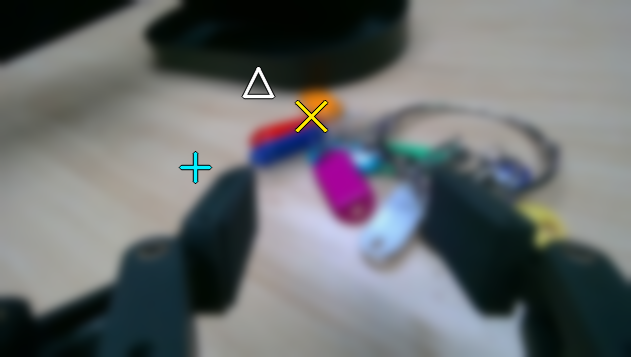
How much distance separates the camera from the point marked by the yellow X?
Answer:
It's 21.3 cm away.
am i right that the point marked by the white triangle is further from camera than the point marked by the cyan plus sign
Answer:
Yes
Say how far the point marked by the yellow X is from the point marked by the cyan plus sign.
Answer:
roughly 8.2 cm
